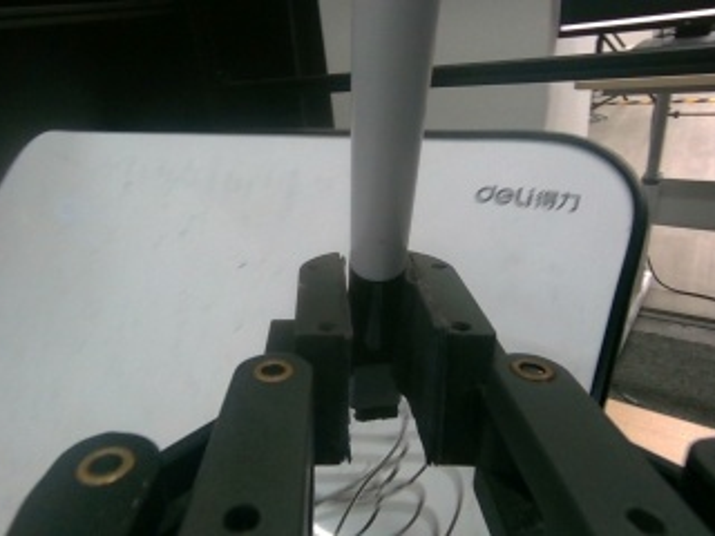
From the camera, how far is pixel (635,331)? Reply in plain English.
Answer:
Its depth is about 1.439 metres.
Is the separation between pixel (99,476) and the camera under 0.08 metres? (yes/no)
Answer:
Yes
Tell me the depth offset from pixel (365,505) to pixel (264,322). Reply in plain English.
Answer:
0.043 metres farther.
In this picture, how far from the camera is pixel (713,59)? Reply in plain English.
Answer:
Around 0.741 metres.
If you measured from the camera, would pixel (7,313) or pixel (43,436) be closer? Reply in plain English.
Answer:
I'd say pixel (43,436).
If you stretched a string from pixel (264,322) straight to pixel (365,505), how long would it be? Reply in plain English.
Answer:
Approximately 0.072 metres.
